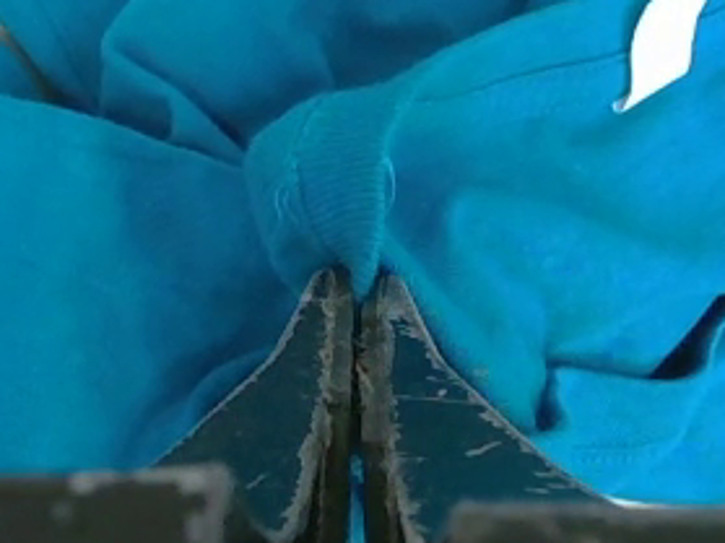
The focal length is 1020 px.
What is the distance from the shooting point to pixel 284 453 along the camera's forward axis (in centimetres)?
8.7

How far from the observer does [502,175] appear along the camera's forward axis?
0.20m

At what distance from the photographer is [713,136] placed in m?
0.22

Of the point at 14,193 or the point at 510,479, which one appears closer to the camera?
the point at 510,479

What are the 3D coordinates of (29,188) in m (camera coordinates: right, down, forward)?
(-0.062, -0.015, 0.187)

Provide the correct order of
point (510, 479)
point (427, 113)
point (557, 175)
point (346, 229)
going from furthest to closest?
1. point (557, 175)
2. point (427, 113)
3. point (346, 229)
4. point (510, 479)

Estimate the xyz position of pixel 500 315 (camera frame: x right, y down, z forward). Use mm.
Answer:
(28, 9, 207)

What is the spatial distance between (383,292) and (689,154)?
0.354ft

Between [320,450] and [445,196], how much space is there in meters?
0.12

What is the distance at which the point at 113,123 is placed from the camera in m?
0.19

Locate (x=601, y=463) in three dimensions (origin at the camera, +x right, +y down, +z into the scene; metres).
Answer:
(0.054, 0.043, 0.233)

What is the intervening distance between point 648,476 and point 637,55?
0.10 metres

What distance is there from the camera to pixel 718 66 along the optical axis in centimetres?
21.7

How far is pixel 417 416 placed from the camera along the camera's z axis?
0.10m

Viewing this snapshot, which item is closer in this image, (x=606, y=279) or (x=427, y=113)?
(x=427, y=113)

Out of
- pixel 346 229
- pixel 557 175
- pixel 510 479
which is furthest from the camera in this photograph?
pixel 557 175

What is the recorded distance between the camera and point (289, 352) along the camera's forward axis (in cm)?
11.4

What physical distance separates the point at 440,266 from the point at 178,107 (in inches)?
2.28

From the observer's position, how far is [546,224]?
0.21m

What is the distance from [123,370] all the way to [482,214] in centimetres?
7.5

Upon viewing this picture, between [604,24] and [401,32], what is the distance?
0.04 meters

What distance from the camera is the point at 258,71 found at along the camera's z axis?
192mm

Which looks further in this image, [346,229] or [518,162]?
[518,162]
